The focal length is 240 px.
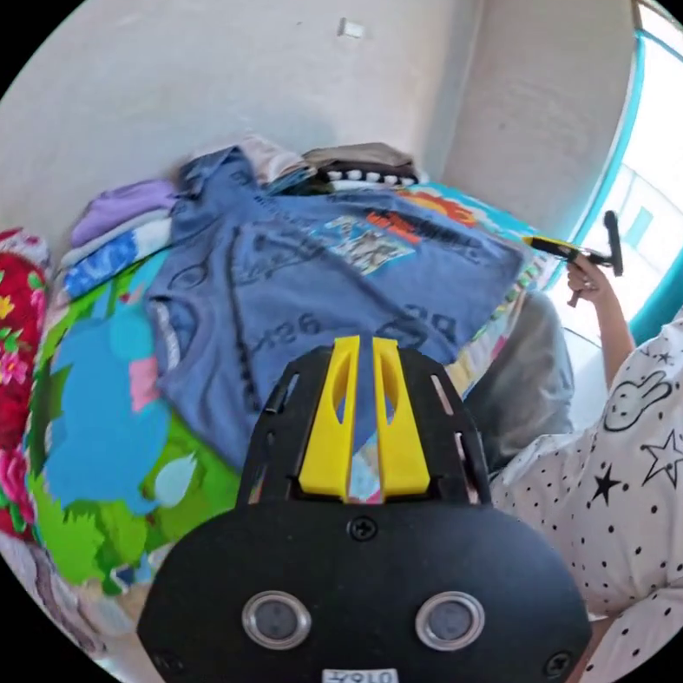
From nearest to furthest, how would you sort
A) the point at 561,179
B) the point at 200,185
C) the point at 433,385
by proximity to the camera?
the point at 433,385, the point at 200,185, the point at 561,179

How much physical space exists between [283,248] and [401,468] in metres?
0.534

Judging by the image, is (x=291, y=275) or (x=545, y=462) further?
(x=291, y=275)

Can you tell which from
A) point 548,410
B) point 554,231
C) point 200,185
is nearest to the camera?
point 548,410

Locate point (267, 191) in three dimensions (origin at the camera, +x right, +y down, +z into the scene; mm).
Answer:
(-228, -437, 632)

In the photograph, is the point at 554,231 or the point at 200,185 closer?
the point at 200,185

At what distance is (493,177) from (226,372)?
210.4cm

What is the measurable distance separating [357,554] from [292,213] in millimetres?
719

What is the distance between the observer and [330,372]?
99 millimetres

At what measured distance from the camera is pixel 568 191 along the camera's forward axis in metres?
0.996

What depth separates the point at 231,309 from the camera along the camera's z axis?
1.318 ft

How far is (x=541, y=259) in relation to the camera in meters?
0.563

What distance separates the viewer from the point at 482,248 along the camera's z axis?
531mm

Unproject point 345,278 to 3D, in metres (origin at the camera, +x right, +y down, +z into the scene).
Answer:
(0.007, -0.118, 0.451)

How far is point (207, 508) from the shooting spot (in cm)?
21.9

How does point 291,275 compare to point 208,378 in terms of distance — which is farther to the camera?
point 291,275

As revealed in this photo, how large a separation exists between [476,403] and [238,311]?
57.8 centimetres

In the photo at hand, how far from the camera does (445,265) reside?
48.1 centimetres

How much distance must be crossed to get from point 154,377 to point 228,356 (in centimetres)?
12.8

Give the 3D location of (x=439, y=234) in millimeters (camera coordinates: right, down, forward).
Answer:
(251, -279, 568)

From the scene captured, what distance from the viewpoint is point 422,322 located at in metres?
0.378

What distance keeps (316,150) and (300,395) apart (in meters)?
1.189

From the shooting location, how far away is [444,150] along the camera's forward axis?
1.504m
